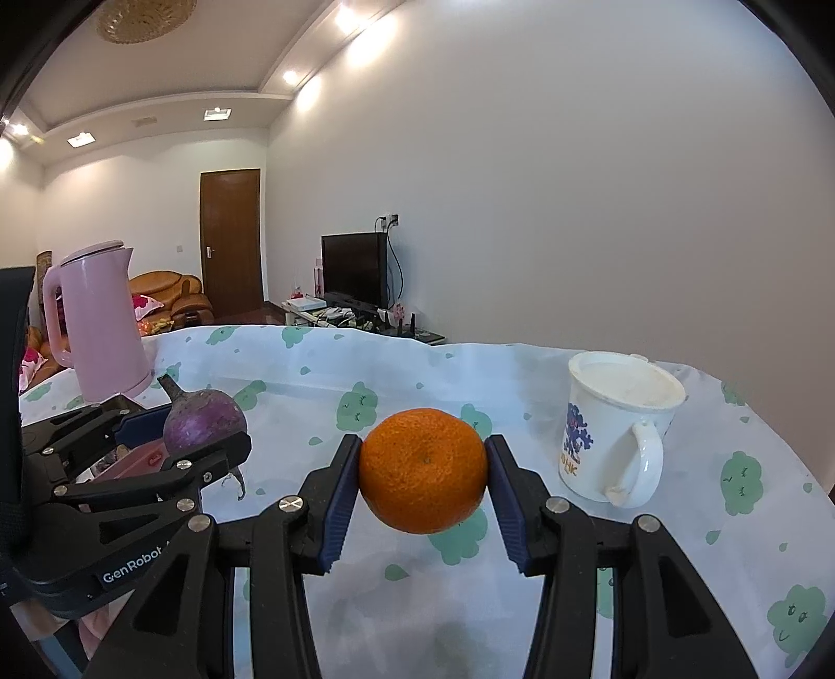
Which direction, right or left, would a robot push the mug to get it to the purple beet?

Left.

Depth relative to the camera, the mug vs the dark TV: closer or farther?

Closer.

Seen in the photo, is the dark TV positioned left or right of the mug?

Left.

In the frame, which way do you look from the dark TV to find the purple beet: down or up?

Down.

How should the orange at [421, 460] be displaced, using the camera's left/right, up/down and forward/back directions, so that it sits where the purple beet at [201, 418] is?

Left by 11.0 cm, up by 0.3 cm, forward by 3.2 cm.

